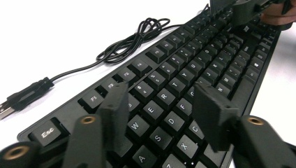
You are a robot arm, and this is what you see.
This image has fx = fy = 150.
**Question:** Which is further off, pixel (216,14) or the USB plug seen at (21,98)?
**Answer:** Measured from the camera, the farther of pixel (216,14) and the USB plug seen at (21,98) is pixel (216,14).

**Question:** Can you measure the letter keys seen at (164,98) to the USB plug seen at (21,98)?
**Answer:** The vector from the letter keys seen at (164,98) to the USB plug seen at (21,98) has a length of 120 millimeters.

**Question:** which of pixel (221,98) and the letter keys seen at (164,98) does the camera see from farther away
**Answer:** As for pixel (221,98) and the letter keys seen at (164,98), the farther away is the letter keys seen at (164,98).

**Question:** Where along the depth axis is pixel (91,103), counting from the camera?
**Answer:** From the look of it, pixel (91,103) is 120 millimeters from the camera.

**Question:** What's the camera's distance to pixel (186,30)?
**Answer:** From the lens, pixel (186,30) is about 212 millimeters away.

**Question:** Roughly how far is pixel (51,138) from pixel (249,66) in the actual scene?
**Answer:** As the crow flies, pixel (51,138) to pixel (249,66) is 224 millimeters.

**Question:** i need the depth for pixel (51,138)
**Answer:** Along the camera's viewing axis, pixel (51,138) is 100 millimeters out.

